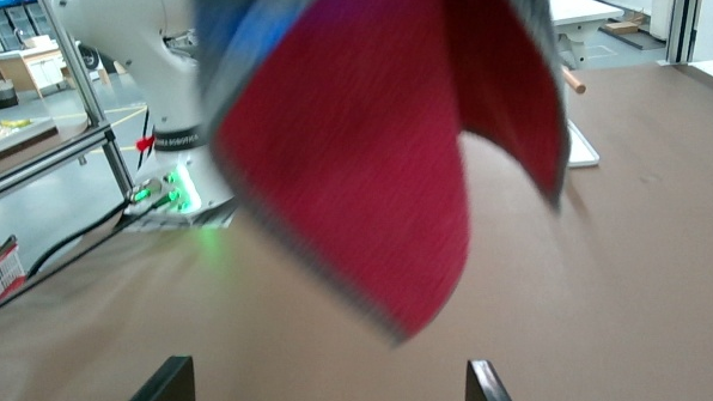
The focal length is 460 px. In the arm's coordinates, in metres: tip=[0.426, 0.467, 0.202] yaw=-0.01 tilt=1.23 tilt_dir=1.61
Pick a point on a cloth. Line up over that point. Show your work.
Cloth: at (352, 151)
Spot straight below the gripper: (334, 369)
Gap right in the image ~ 0.020 m
Gap up in the image ~ 0.012 m
Image right, in the arm's axes = (cos(yaw), sin(yaw)) = (cos(-0.01), sin(-0.01)) = (1.000, -0.010)
Image up, in the arm's axes = (-sin(yaw), cos(yaw)) = (0.010, 1.000)
Move = gap right * image right + gap up * image up = 0.020 * (1.000, -0.010) + 0.012 * (0.010, 1.000) = (0.020, 0.012) m
Target = tip + move = (0.426, 0.467) + (0.020, 0.012) = (0.446, 0.479) m
Distance to move = sqrt(0.020**2 + 0.012**2) = 0.023 m
Lined up before the move (within 0.02 m)? 0.023 >= 0.02, so no
